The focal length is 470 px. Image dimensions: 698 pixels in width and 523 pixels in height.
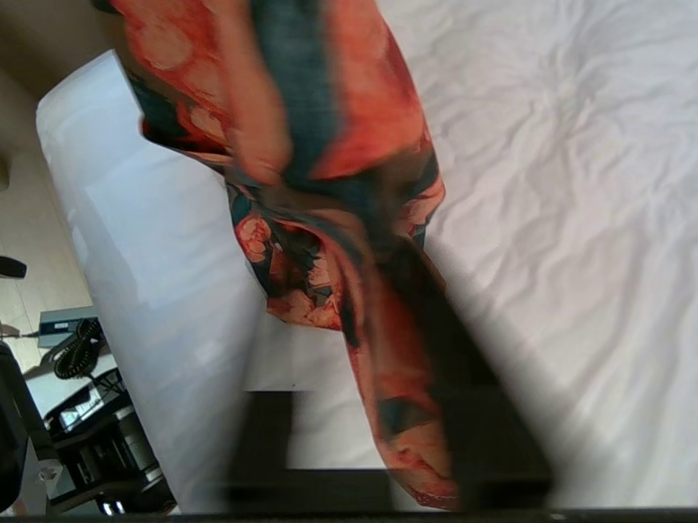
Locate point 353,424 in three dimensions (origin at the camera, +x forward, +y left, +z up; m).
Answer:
(0.582, -0.004, -0.203)

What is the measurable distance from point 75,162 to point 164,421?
0.459 metres

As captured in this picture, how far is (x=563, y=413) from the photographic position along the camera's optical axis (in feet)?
1.814

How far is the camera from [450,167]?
65.6cm

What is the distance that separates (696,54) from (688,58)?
0.038ft

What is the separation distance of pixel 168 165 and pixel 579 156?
59.2 centimetres

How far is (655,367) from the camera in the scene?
0.555 meters

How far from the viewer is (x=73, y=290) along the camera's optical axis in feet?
4.738

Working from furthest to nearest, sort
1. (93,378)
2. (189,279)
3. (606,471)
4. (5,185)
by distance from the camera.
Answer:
(5,185)
(93,378)
(189,279)
(606,471)

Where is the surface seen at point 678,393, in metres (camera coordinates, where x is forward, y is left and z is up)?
(0.545, -0.368, -0.148)

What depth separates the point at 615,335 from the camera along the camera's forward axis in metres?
0.570

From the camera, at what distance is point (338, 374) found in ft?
1.970

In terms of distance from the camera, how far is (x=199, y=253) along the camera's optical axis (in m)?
0.668

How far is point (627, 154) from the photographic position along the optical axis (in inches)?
24.84

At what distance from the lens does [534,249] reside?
24.13 inches

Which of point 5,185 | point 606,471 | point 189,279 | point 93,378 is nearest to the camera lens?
point 606,471

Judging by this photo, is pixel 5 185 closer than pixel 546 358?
No

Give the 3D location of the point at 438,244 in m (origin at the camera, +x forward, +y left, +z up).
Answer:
(0.628, -0.116, 0.023)

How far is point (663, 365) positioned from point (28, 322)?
1.649 meters

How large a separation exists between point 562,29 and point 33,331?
5.233 ft

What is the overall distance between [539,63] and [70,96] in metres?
0.775

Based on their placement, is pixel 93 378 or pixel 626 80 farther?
pixel 93 378

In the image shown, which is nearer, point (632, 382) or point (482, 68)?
point (632, 382)
